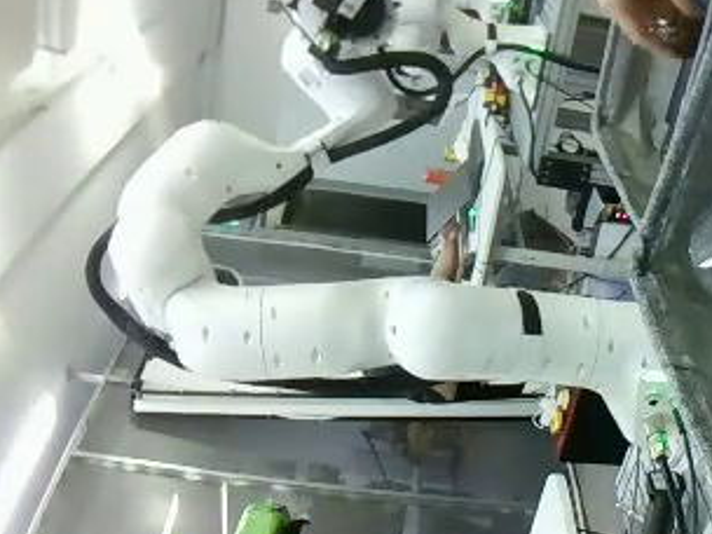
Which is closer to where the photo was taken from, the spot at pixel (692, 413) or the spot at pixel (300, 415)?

the spot at pixel (692, 413)

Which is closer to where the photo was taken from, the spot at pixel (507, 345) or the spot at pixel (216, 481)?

the spot at pixel (507, 345)

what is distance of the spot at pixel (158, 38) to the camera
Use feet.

13.8 feet

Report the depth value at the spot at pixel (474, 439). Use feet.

14.2 feet

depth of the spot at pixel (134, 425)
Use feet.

12.8 feet

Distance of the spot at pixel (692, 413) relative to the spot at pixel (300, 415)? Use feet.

11.3 feet

